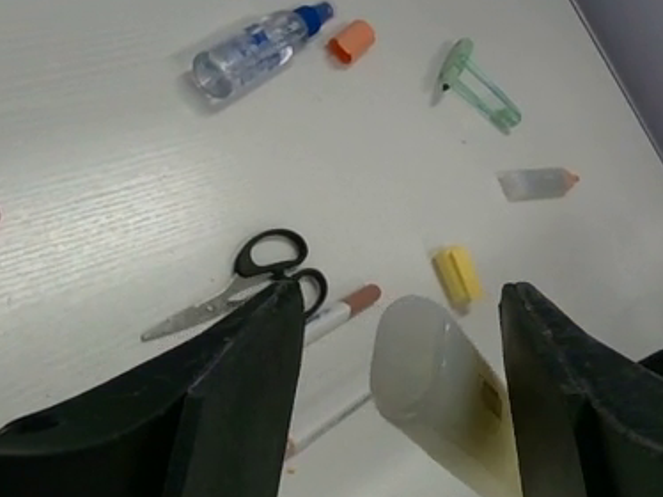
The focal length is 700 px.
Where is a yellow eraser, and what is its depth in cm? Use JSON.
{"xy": [454, 268], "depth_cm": 50.6}
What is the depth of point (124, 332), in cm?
35.7
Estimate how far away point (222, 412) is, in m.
0.092
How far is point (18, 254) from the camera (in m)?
0.339
